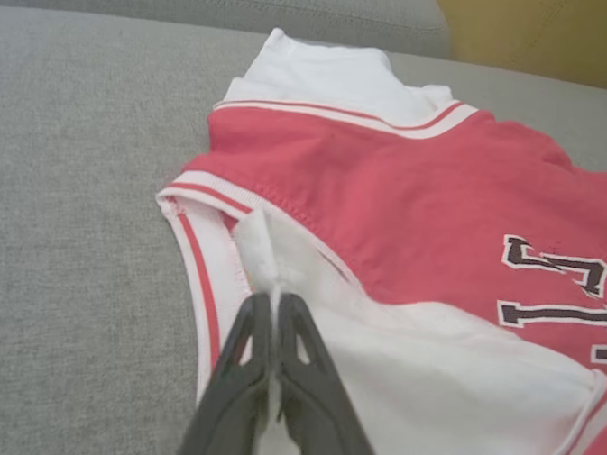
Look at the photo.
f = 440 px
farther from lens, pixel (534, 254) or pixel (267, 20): pixel (267, 20)
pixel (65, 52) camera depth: 244 millimetres
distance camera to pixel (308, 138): 210 millimetres
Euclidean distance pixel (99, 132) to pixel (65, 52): 78 millimetres
